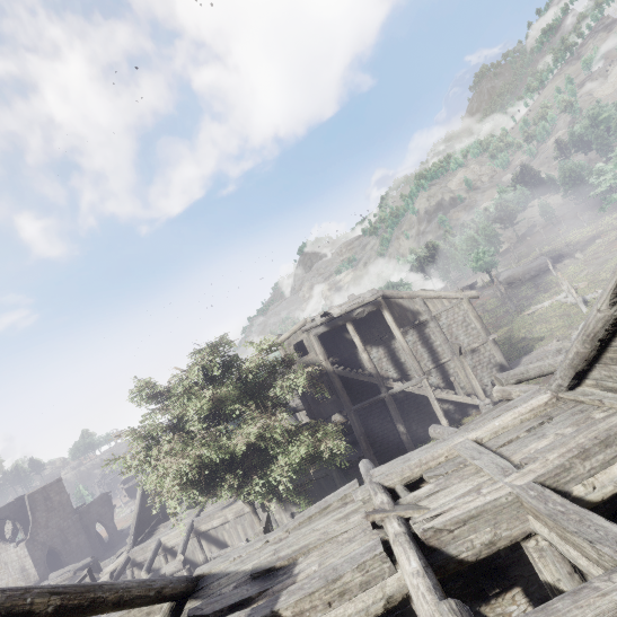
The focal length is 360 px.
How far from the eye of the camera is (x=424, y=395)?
911 inches

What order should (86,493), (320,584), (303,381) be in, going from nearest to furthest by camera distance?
(320,584) → (303,381) → (86,493)

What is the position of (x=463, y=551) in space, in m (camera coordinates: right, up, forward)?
(2.36, -3.75, 5.49)

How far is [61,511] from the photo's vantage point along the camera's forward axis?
37520 mm

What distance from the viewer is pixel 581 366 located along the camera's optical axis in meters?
6.71

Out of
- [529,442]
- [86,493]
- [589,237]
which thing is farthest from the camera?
[86,493]

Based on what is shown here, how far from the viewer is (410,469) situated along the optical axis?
7.69 metres

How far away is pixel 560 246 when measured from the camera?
66285 mm

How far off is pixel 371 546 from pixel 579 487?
328 cm

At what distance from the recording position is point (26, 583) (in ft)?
109

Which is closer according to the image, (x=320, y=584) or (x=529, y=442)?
(x=320, y=584)

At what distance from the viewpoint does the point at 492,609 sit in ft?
25.9

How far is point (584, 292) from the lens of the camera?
3340 centimetres

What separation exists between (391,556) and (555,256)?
6157cm

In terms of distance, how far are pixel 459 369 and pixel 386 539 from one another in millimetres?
18935

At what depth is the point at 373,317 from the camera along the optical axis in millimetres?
23815

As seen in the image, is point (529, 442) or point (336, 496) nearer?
point (529, 442)

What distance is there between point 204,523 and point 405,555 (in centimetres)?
2023

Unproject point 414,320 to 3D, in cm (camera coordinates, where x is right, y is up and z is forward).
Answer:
(675, -92, 2354)

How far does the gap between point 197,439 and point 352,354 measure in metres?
12.3

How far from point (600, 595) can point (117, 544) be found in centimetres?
5394

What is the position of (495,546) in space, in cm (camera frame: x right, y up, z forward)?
(285, -366, 549)

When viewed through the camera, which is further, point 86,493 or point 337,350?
point 86,493
